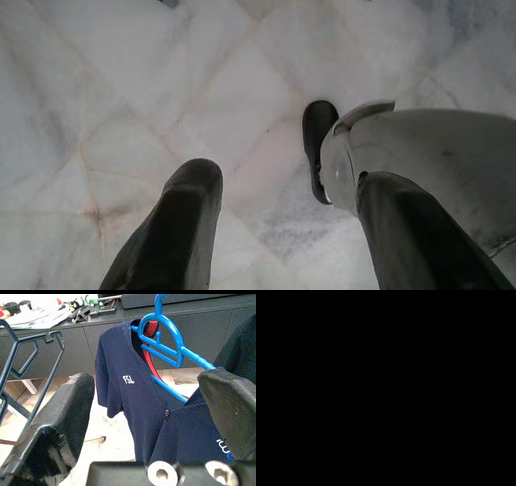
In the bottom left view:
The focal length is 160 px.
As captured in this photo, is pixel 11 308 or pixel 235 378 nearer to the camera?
pixel 235 378

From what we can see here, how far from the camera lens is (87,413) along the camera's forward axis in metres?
0.082

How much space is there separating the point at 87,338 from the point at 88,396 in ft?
2.959

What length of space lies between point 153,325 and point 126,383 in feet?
0.447

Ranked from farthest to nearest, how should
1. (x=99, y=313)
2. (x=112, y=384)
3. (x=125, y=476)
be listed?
1. (x=99, y=313)
2. (x=112, y=384)
3. (x=125, y=476)

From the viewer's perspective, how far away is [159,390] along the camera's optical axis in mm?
285

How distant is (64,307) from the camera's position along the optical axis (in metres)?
1.077

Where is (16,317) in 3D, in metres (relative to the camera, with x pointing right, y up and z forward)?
(-0.751, 0.471, 1.066)

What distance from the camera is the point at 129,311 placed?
0.907m

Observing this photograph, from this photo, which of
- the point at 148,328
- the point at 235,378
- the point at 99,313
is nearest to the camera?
the point at 235,378

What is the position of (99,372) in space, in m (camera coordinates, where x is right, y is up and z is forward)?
(-0.088, 0.045, 0.477)

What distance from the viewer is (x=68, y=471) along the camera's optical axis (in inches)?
2.76

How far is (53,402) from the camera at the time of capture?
0.210 ft

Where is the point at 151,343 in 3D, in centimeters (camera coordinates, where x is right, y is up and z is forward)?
(3.5, 6.9, 24.9)

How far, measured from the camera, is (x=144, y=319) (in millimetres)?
241

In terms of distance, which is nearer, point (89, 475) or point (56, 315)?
point (89, 475)

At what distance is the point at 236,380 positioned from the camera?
72 mm

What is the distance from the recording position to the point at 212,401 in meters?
0.088

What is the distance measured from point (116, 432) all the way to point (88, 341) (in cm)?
59.7

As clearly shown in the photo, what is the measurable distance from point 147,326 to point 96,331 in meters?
0.688

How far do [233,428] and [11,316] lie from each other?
4.679 ft

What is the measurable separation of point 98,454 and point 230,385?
3.225 ft

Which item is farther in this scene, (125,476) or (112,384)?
(112,384)
